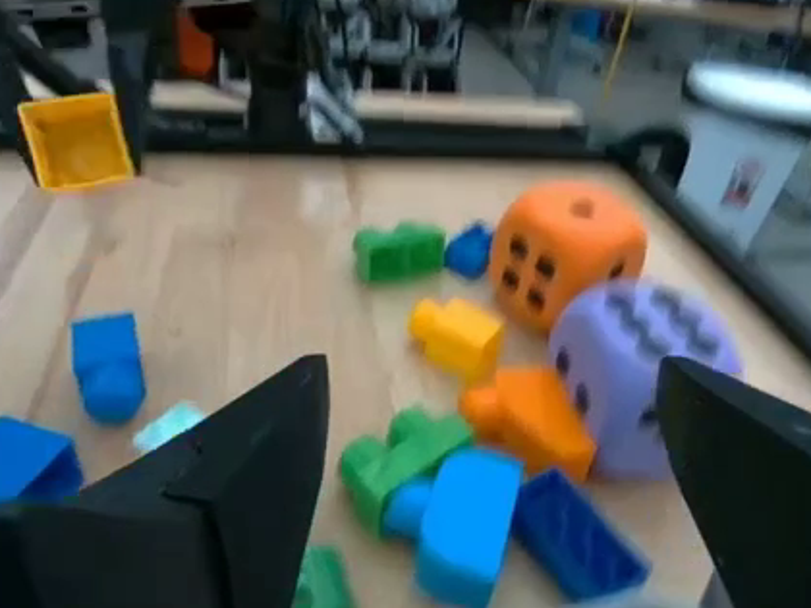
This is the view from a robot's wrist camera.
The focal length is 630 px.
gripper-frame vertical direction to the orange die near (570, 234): down
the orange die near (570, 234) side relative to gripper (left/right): right
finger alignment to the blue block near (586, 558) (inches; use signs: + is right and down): [2.2, 6.2]
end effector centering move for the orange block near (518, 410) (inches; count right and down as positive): [1.3, 5.0]
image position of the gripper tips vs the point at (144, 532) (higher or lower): higher
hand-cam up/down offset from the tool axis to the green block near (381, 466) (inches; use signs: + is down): 5.1
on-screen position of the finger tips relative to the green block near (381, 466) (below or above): above
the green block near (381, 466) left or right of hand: left
